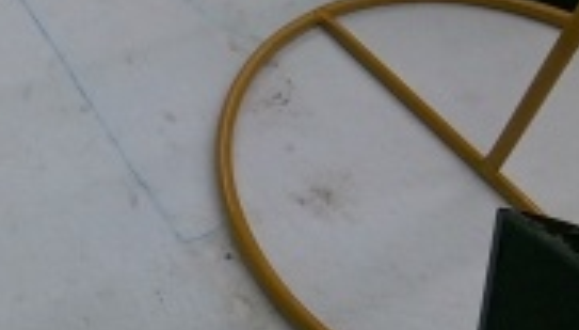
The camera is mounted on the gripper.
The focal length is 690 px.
[request] What's the z-distance of the spot at column 212, row 72 from the camera, in centimeters? Return JSON.
[reply] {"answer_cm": 23.8}
[request] What depth would a depth sensor at the camera report for the spot at column 62, row 248, in centimeters? Return JSON.
[reply] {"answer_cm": 18.6}
[request] depth of the spot at column 353, row 126
Use centimeters. Return JSON.
[reply] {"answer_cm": 22.9}
[request] How far away from the viewer does the spot at column 459, row 20 sit, in centimeters? Return JSON.
[reply] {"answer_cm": 26.8}
[request] Distance from camera: which is greater, the spot at column 487, row 181 or the spot at column 247, row 254? Return JSON.
[reply] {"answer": "spot at column 487, row 181"}
[request] How far off is the spot at column 375, row 206 from whoever took this picture, in centimeters? Return JSON.
[reply] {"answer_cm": 21.0}
